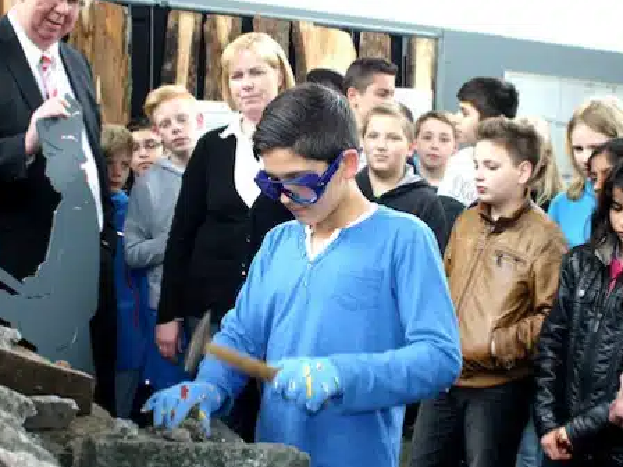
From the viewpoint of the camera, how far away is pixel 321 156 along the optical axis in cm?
237

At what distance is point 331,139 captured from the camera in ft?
7.82

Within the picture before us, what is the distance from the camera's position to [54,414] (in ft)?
8.01

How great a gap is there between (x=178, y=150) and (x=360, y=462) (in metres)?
2.87

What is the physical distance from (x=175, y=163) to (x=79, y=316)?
5.01 ft

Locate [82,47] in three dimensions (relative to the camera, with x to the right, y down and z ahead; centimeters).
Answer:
(-123, -100, 578)

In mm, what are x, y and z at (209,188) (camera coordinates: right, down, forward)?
(-359, -159, 3771)

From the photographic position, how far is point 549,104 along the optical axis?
8586 mm

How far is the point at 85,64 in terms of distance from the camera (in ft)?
13.0

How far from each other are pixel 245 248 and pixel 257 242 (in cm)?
21

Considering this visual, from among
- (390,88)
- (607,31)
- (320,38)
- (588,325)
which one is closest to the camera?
(588,325)

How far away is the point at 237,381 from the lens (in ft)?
8.09

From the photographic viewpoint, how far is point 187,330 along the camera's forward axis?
390cm

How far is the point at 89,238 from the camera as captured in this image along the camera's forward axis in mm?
3577

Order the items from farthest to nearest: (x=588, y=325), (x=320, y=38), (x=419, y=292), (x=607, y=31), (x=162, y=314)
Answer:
(x=607, y=31) → (x=320, y=38) → (x=162, y=314) → (x=588, y=325) → (x=419, y=292)

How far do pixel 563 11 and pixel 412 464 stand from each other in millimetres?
6420

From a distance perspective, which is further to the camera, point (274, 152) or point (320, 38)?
point (320, 38)

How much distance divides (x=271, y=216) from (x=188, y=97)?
182 centimetres

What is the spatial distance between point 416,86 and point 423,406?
3.93 metres

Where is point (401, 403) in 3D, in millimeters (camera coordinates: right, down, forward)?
(191, 362, 2283)

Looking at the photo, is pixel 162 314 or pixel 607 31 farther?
pixel 607 31

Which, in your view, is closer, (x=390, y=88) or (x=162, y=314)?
(x=162, y=314)

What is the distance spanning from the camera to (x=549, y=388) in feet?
11.1
